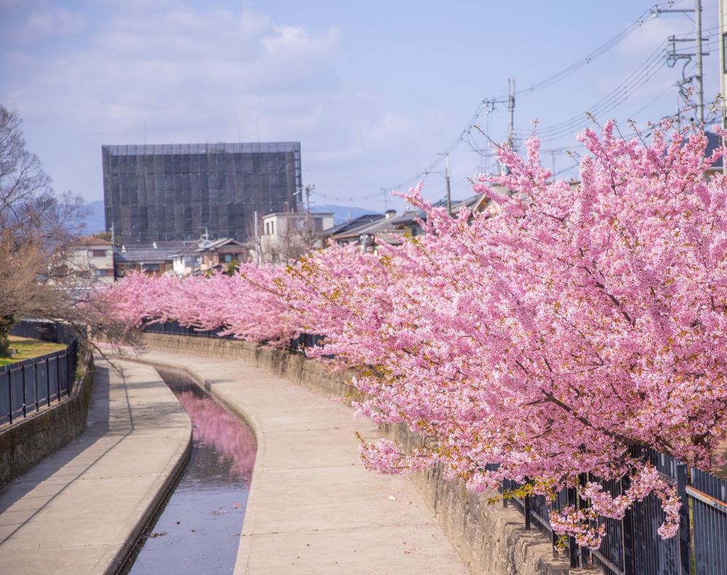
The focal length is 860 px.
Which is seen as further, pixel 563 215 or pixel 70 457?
pixel 70 457

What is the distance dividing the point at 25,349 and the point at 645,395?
116 feet

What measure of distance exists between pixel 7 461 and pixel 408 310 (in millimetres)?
9533

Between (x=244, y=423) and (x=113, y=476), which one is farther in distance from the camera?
(x=244, y=423)

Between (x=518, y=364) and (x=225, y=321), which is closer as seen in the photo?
(x=518, y=364)

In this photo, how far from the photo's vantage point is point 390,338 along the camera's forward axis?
10.3 m

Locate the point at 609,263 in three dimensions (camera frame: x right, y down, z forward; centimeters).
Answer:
(179, -17, 626)

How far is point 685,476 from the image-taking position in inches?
219

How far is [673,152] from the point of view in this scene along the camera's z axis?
30.1ft

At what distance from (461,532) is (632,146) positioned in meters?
5.09

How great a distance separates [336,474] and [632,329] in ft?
32.2

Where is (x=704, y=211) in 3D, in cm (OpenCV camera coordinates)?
(295, -66, 745)

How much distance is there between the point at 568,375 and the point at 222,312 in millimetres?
39396

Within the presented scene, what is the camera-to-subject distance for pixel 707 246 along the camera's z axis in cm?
634

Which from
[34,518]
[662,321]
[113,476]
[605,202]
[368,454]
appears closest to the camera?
[662,321]

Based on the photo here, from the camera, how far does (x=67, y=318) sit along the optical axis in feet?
77.0

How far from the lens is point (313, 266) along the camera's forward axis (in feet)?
41.8

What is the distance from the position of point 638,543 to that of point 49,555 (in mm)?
7507

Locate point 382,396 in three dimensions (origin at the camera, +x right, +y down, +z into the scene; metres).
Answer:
(0.20, 1.14, 9.04)

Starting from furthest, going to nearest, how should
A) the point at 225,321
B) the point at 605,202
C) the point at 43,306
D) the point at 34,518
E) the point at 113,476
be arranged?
the point at 225,321 → the point at 43,306 → the point at 113,476 → the point at 34,518 → the point at 605,202

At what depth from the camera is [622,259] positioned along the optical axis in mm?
6094

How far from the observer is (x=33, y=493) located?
1430 centimetres

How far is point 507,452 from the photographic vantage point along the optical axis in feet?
22.6
